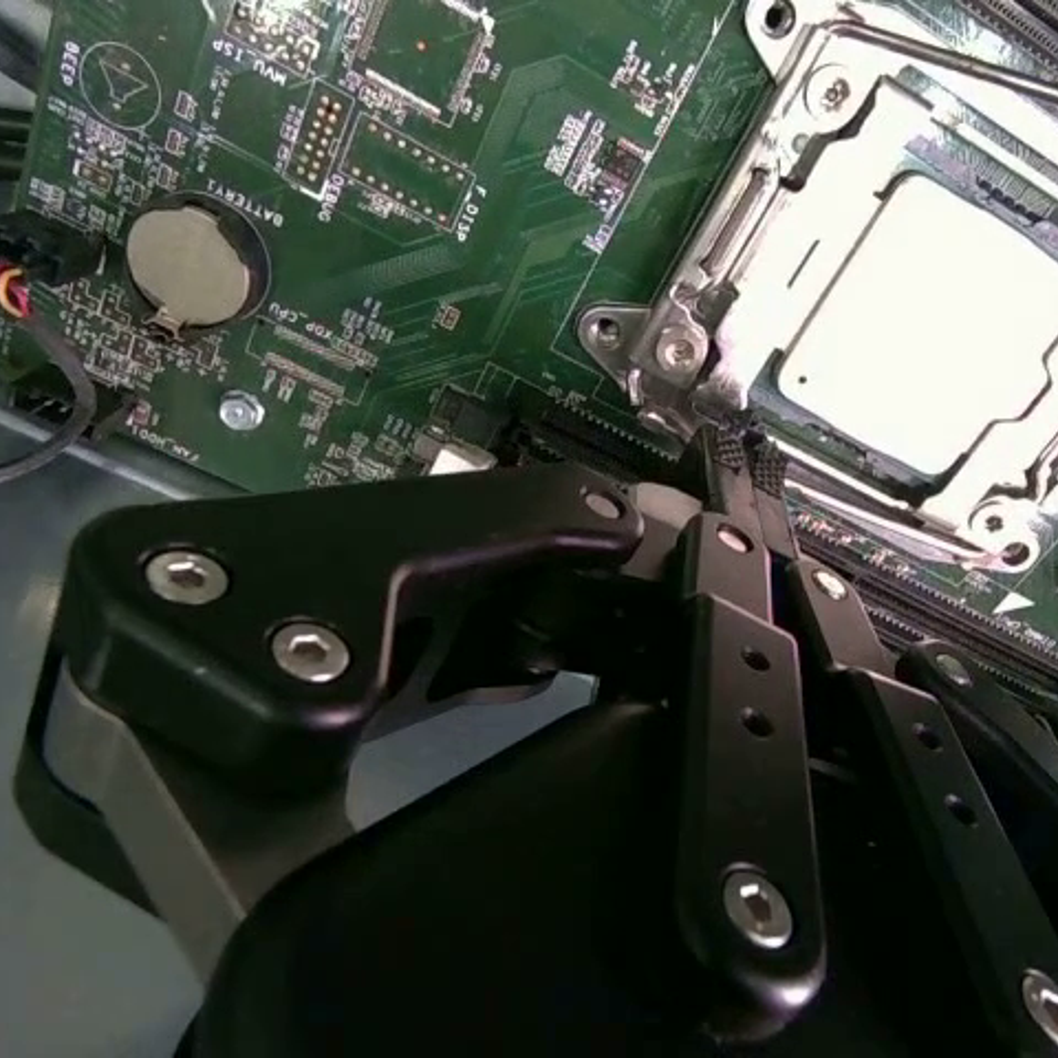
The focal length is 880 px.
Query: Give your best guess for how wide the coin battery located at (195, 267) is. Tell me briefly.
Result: That'd be about 2.3cm.
